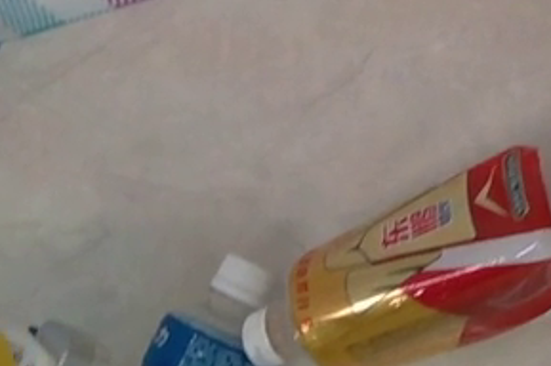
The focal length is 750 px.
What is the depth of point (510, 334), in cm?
35.9
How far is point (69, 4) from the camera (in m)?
0.785
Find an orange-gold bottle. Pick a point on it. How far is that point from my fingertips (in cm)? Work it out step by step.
Where the fingertips would meet: pixel (388, 365), depth ≈ 9.3 cm
Orange-gold bottle: pixel (492, 250), depth ≈ 31.4 cm
Forward = object depth − fingertip depth = 31.4 − 9.3 = 22.1 cm
Right of the fingertips ≈ 4.7 cm
Down from the fingertips ≈ 3.5 cm
Distance = √(forward² + right² + down²) = √(22.1² + 4.7² + 3.5²) = 22.9 cm
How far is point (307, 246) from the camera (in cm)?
45.6
